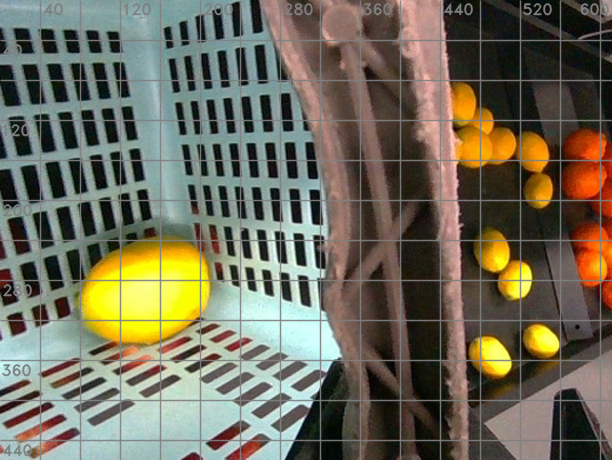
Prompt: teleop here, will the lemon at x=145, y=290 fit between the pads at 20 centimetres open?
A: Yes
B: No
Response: A

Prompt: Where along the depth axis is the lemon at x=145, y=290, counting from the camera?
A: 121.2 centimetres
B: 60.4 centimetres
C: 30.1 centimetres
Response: C

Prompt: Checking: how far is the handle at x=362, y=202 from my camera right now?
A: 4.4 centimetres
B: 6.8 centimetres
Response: B

